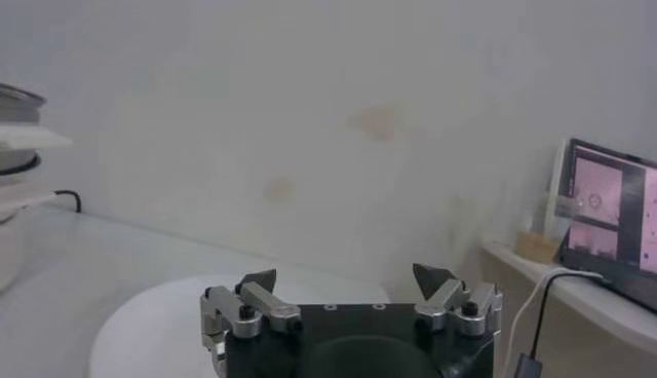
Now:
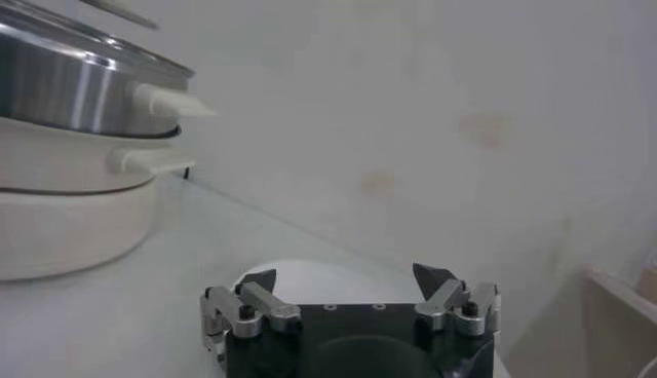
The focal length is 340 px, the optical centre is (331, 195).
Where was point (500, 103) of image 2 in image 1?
[380, 98]
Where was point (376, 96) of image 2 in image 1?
[264, 103]
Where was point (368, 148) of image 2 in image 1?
[264, 155]
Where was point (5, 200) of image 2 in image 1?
out of view
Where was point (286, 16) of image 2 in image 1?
[162, 32]
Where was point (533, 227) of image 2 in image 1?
[428, 209]
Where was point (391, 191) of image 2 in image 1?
[294, 194]
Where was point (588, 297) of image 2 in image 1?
[484, 264]
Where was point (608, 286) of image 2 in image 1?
[493, 251]
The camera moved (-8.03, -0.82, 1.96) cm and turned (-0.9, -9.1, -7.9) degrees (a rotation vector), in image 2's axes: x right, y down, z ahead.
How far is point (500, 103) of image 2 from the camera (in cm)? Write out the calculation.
In image 1: (380, 98)
Lens distortion: small
With the camera's turn undone = (380, 98) rotated by (0.9, 9.1, 7.9) degrees = (451, 100)
Disparity in x = 451 - 500 = -49 px
Pixels from centre = 451 - 331 = 120 px
Depth = (focal length × move right - pixels from centre × move ahead) / disparity = (340 × (-8.03) - 120 × 1.96) / (-49) = (-2730.2 - 235.2) / (-49) = -2965.4 / (-49) = 60.5 cm
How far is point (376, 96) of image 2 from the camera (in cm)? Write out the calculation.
In image 1: (264, 103)
Lens distortion: small
With the camera's turn undone = (264, 103) rotated by (0.9, 9.1, 7.9) degrees = (332, 94)
Disparity in x = 332 - 376 = -44 px
Pixels from centre = 332 - 331 = 1 px
Depth = (focal length × move right - pixels from centre × move ahead) / disparity = (340 × (-8.03) - 1 × 1.96) / (-44) = (-2730.2 - 1.96) / (-44) = -2732.16 / (-44) = 62.1 cm
